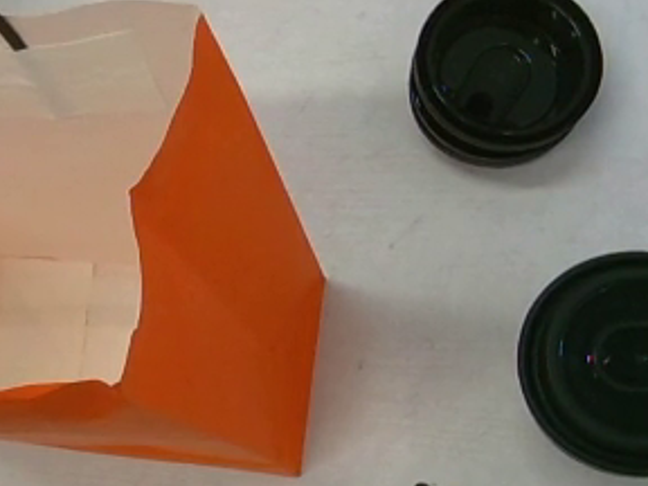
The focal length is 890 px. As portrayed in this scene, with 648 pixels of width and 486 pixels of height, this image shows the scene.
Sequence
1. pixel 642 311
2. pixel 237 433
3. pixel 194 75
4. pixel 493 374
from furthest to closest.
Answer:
pixel 493 374 → pixel 642 311 → pixel 237 433 → pixel 194 75

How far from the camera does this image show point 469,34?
19.05 inches

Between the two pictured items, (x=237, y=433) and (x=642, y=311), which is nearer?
(x=237, y=433)

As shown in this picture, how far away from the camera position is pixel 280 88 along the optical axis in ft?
1.761

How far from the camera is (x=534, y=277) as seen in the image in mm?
479

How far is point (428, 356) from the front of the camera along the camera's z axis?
0.474 m

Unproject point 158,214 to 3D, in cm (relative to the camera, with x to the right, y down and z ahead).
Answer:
(-4.5, -0.8, 24.0)

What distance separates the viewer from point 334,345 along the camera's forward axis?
48.3cm

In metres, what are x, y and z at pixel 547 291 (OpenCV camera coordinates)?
(0.089, 0.021, 0.378)

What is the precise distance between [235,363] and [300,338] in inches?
4.73

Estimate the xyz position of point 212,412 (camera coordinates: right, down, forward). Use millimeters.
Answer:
(-38, 58, 296)

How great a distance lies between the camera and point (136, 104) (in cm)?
29.3

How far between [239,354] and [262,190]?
6.1 cm

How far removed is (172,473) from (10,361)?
123mm

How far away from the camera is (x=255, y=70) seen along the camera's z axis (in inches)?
21.38

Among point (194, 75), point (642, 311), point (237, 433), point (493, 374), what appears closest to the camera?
point (194, 75)

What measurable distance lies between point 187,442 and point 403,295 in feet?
0.605

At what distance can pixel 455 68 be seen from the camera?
1.573ft

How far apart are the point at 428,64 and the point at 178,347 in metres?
0.261

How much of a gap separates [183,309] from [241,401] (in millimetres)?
89

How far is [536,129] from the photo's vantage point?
463mm

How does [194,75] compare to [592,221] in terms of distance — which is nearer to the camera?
[194,75]

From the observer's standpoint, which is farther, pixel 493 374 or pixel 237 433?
pixel 493 374
